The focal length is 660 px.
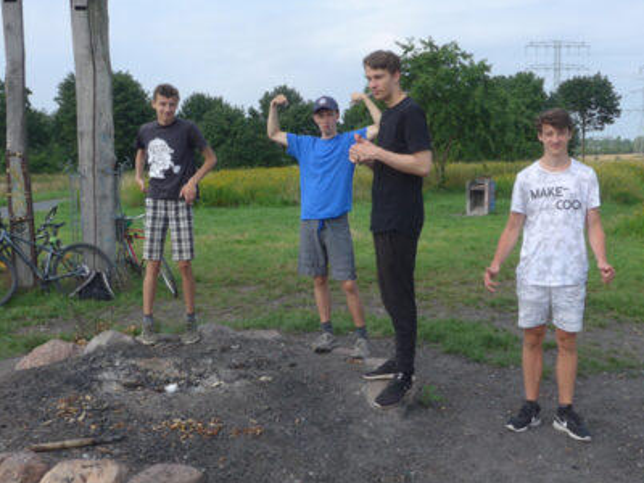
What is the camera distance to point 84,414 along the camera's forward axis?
3.90 meters

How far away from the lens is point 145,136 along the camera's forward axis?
5.59m

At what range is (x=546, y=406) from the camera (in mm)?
4379

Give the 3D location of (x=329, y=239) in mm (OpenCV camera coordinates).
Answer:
(55, -18, 4887)

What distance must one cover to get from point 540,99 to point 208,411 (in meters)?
69.2

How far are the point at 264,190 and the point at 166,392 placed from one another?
790 inches

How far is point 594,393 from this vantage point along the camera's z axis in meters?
4.67

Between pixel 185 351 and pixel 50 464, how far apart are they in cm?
161

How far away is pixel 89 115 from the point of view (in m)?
7.88

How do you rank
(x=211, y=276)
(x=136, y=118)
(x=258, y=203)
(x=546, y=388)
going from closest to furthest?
(x=546, y=388) < (x=211, y=276) < (x=258, y=203) < (x=136, y=118)

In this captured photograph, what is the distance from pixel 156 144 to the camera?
550 cm

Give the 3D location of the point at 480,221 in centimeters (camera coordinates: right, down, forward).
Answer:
(407, -52, 1689)

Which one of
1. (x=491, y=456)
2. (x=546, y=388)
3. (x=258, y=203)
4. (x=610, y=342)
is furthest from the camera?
(x=258, y=203)

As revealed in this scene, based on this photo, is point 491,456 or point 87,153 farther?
point 87,153

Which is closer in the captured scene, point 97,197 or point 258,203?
point 97,197

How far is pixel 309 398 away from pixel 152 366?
114 cm

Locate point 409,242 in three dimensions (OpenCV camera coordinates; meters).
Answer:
(0.54, 0.00, 4.03)

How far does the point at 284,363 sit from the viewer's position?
15.7 feet

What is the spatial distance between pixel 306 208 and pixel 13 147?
4.62m

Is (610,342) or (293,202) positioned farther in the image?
(293,202)

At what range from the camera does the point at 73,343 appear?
5.29 metres

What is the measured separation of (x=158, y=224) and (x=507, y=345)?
124 inches

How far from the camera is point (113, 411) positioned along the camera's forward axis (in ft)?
12.9
